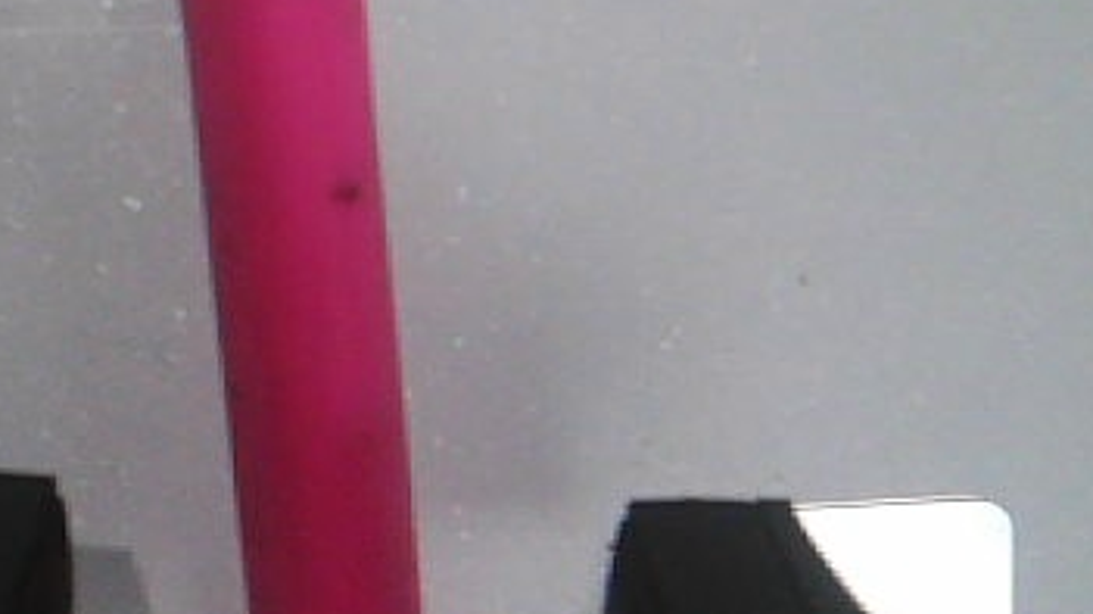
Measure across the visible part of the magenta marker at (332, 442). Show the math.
True size ≈ 1.5 cm
Edge pixels: (233, 454), (404, 435)
Size in pixels = √((404 − 233)² + (454 − 435)²) = 172 px
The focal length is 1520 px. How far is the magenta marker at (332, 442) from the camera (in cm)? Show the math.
Depth = focal length × true size ÷ size in pixels = 1520 × 1.5 ÷ 172 = 13.3 cm
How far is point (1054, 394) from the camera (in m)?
0.15
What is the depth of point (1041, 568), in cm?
14.8
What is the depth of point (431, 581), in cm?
14.4
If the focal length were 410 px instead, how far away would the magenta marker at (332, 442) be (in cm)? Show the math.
Depth = focal length × true size ÷ size in pixels = 410 × 1.5 ÷ 172 = 3.6 cm
